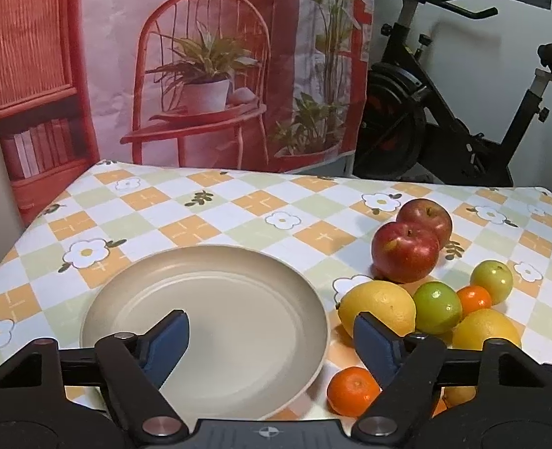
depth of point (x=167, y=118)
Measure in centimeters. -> Somewhere near 85.6 centimeters.
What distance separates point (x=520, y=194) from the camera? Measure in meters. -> 0.576 meters.
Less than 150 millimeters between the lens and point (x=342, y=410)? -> No
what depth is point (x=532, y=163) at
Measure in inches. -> Estimated at 49.6 inches.
